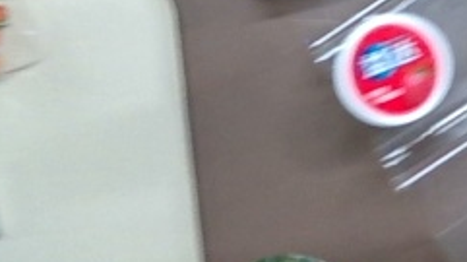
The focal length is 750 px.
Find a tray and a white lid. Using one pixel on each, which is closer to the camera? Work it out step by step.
Tray: pixel (80, 134), depth: about 53.6 cm
White lid: pixel (394, 61), depth: about 36.3 cm
Compare the depths: 36.3 < 53.6
Answer: white lid
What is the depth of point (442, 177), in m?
0.541
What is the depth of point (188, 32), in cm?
53.1
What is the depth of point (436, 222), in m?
0.545
